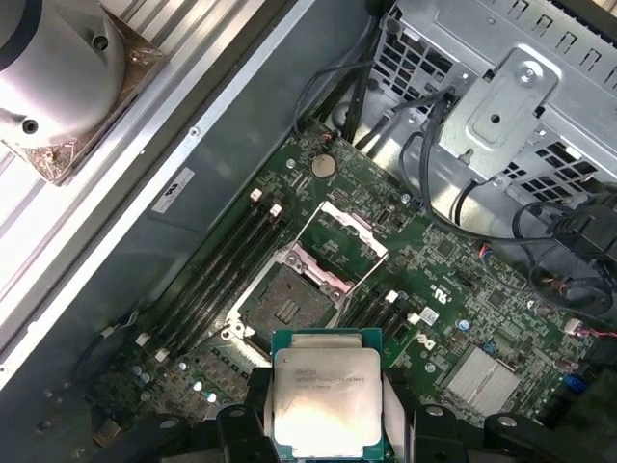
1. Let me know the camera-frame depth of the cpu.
15.1 centimetres
